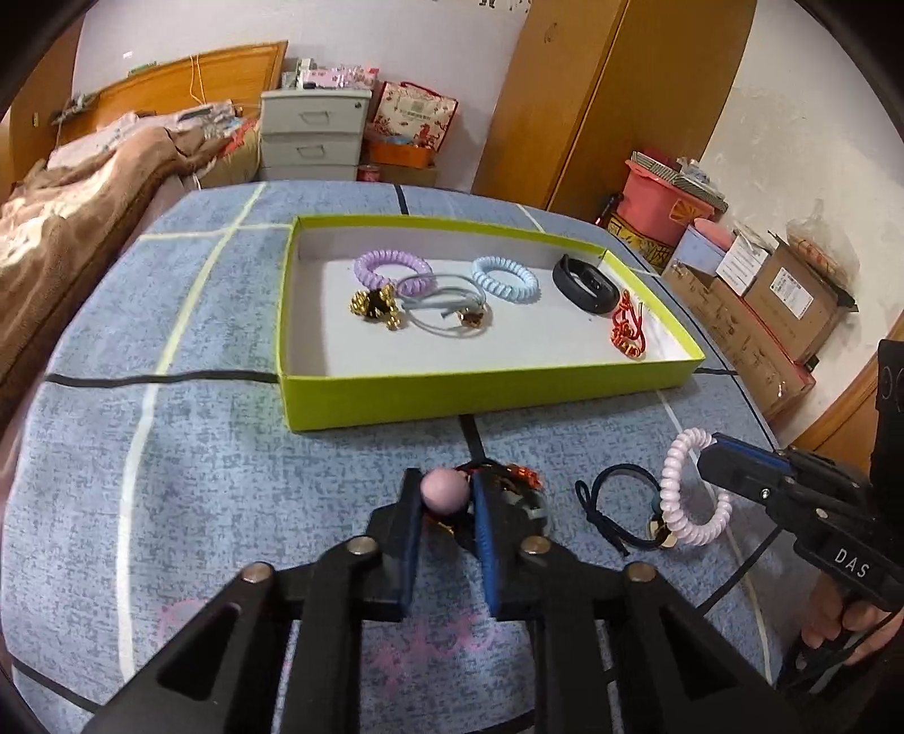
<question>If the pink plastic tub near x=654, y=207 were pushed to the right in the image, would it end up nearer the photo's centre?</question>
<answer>no</answer>
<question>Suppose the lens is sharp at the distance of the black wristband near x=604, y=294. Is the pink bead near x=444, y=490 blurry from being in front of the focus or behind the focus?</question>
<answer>in front of the focus</answer>
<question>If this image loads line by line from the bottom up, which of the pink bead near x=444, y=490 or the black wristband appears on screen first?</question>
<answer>the pink bead</answer>
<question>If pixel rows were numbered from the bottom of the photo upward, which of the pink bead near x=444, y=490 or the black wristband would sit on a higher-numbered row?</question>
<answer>the black wristband</answer>
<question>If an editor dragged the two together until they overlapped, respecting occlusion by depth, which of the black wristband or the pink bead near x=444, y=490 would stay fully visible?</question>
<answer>the pink bead</answer>
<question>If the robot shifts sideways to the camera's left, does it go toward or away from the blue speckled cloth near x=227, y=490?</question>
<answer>toward</answer>
